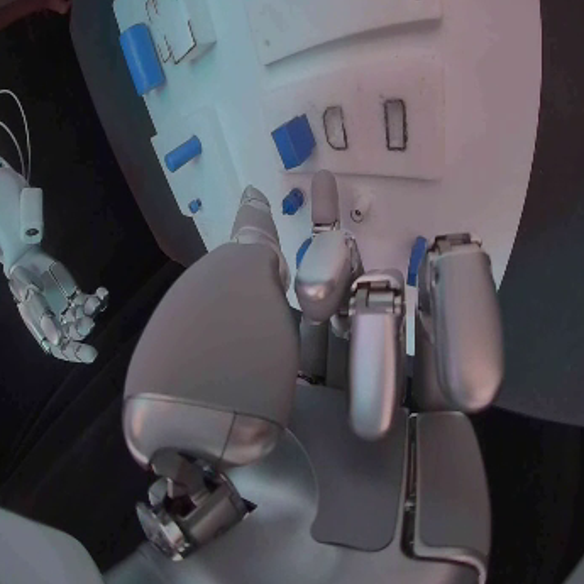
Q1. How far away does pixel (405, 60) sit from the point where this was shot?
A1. 8.3 cm

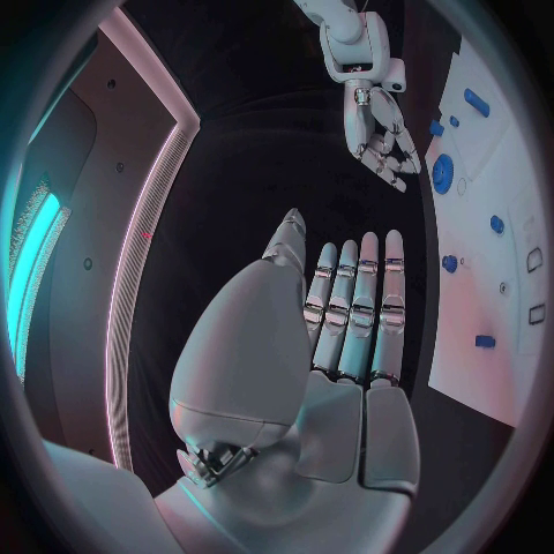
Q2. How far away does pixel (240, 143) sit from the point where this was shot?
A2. 87.1 cm

